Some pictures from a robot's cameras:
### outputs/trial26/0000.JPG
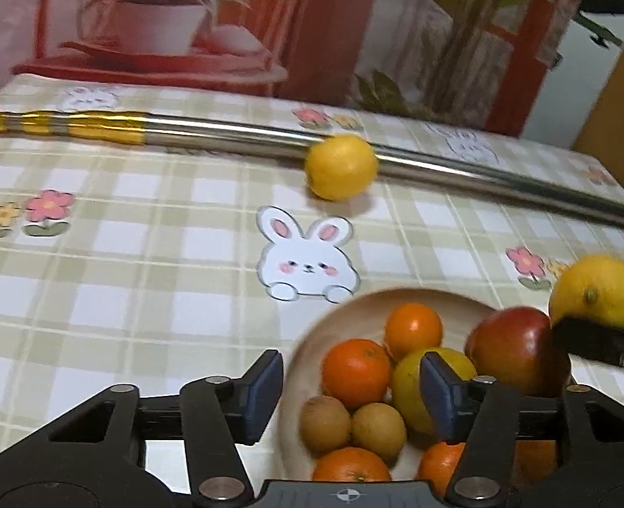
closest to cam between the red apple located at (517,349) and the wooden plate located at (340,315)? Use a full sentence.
Of the red apple located at (517,349) and the wooden plate located at (340,315), the one in front from the camera's view is the red apple.
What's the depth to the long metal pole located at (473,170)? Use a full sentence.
Looking through the camera, the long metal pole located at (473,170) is about 41.1 cm away.
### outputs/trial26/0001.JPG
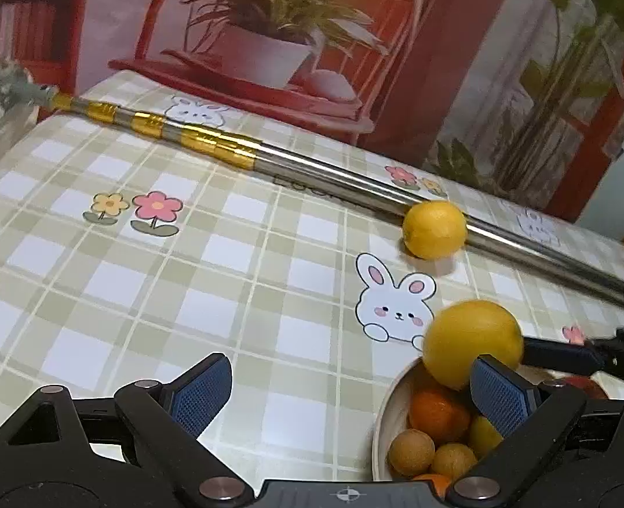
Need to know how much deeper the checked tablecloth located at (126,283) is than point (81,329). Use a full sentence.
The additional distance from the camera to the checked tablecloth located at (126,283), beyond point (81,329), is 3.8 cm.
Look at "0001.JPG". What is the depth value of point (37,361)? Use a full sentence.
The estimated depth of point (37,361) from the camera is 20.7 cm.
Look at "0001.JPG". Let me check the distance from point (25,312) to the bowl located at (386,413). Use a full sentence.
The actual distance between point (25,312) and the bowl located at (386,413) is close to 22.6 cm.
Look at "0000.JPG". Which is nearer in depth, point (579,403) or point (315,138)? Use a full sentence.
The nearer to the camera, of point (579,403) and point (315,138), is point (579,403).
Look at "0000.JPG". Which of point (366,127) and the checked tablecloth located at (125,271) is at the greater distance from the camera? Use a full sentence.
Of point (366,127) and the checked tablecloth located at (125,271), the one with the larger depth is point (366,127).
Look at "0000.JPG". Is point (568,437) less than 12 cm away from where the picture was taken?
yes
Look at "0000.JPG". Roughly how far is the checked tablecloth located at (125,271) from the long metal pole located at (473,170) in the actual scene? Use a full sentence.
distance from the checked tablecloth located at (125,271) to the long metal pole located at (473,170) is roughly 33.3 cm
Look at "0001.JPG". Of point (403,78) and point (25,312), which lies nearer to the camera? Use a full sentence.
Point (403,78) and point (25,312) differ in depth, and the closer of them is point (25,312).
